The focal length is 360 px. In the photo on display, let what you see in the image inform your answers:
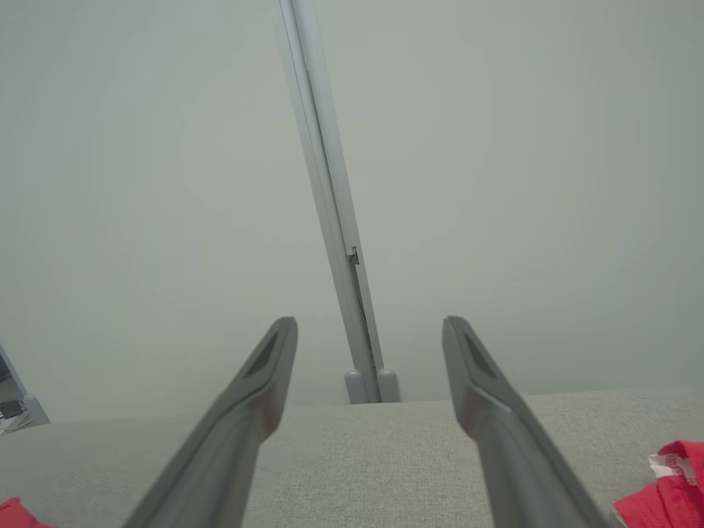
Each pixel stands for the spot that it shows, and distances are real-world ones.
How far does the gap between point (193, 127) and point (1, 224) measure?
57.2 centimetres

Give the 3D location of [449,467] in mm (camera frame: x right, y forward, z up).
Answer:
(84, 294, -174)

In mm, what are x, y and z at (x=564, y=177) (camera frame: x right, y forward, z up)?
(328, 558, 134)

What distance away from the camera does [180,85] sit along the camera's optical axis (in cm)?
67.6

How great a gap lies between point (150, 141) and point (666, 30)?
85.1 centimetres

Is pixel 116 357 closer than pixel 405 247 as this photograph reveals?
No

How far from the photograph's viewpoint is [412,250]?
2.105ft

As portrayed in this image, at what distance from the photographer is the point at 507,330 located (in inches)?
24.85

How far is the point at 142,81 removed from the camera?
2.262 feet

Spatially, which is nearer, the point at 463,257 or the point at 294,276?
the point at 463,257

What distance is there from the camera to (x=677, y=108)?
19.76 inches

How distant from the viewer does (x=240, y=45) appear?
63.5 centimetres

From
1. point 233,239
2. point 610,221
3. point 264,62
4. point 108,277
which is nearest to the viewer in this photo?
point 610,221

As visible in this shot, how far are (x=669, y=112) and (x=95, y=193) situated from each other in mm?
1024

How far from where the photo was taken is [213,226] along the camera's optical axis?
726mm

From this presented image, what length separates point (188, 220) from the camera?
0.73 metres

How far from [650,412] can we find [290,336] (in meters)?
0.39

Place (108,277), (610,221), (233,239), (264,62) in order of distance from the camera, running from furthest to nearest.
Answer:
(108,277) > (233,239) > (264,62) > (610,221)

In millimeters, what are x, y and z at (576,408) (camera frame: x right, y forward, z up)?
(226, 345, -145)

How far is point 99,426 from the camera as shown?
1.657 feet

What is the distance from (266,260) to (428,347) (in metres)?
0.36

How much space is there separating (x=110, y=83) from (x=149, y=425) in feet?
2.06

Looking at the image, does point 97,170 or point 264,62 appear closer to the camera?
point 264,62
